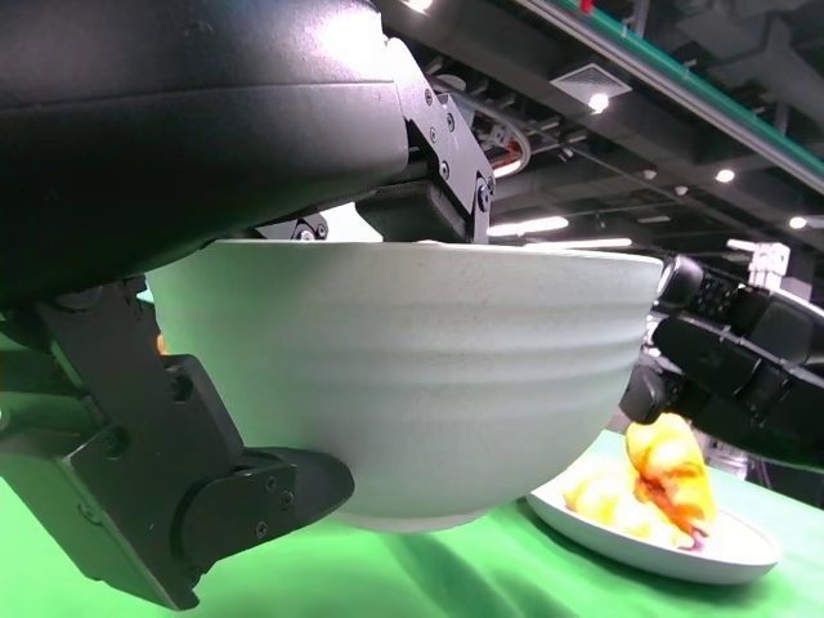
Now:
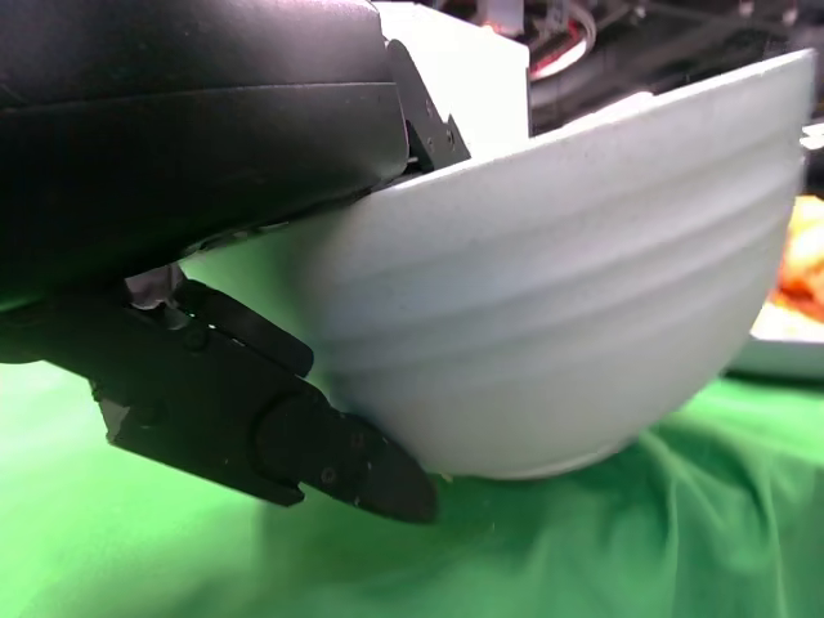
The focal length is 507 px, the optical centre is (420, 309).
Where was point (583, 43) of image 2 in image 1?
[518, 162]
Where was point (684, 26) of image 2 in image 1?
[601, 173]
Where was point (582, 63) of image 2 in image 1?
[514, 178]
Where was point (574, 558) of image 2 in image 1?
out of view
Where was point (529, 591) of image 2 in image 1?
out of view
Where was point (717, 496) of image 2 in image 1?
out of view
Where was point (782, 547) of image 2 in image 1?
out of view
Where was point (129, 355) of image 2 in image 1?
on the gripper
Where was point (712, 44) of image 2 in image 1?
[621, 193]
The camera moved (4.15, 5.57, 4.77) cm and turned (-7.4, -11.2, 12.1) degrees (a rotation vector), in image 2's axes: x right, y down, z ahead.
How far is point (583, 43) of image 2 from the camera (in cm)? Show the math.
Match in image 1: (518, 162)
Lens distortion: small
Corrected for the turn = (518, 162) rotated by (7.4, 11.2, -12.1) degrees = (589, 47)
Disparity in x = 589 - 583 = 6 px, too small to triangulate
Estimated depth ~ 537.4 cm
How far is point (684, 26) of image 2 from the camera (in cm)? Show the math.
Match in image 1: (601, 173)
Lens distortion: small
Corrected for the turn = (601, 173) rotated by (7.4, 11.2, -12.1) degrees = (689, 31)
Disparity in x = 689 - 684 = 5 px, too small to triangulate
Estimated depth ~ 486.2 cm
